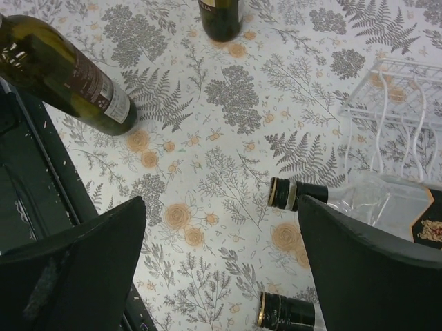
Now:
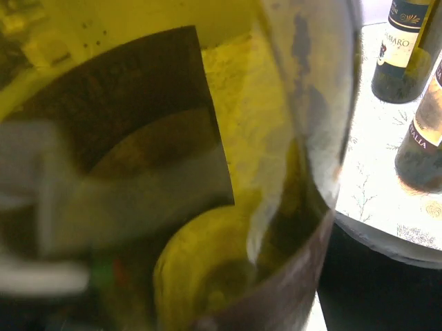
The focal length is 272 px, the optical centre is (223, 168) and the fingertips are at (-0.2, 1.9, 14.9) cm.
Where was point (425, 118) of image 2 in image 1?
out of view
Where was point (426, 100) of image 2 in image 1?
out of view
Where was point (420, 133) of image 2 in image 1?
[204, 2]
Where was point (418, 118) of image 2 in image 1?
out of view
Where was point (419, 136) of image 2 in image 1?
[204, 4]
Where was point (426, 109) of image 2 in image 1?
out of view
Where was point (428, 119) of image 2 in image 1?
out of view
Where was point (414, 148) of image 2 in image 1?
[207, 14]
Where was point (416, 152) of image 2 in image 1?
[209, 16]
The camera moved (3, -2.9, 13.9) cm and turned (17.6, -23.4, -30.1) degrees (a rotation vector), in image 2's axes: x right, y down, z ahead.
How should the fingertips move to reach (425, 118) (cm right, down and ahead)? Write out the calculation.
Match in image 1: out of view, so can't triangulate
Estimated depth ≈ 26.8 cm
Right of the camera ≈ 20.2 cm
Down from the camera ≈ -5.0 cm
Offset = (right, down, depth) - fingertips = (20.2, -5.0, 26.8) - (-0.2, 1.9, 14.9) = (20.4, -6.9, 11.9) cm
Would closing now pinch that exact spot? no
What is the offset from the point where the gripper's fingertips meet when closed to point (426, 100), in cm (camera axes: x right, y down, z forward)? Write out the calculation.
Match in image 1: out of view, so can't triangulate
Estimated depth ≈ 26.2 cm
Right of the camera ≈ 19.9 cm
Down from the camera ≈ -6.7 cm
Offset = (right, down, depth) - fingertips = (19.9, -6.7, 26.2) - (-0.2, 1.9, 14.9) = (20.1, -8.6, 11.3) cm
Would closing now pinch that exact spot? no
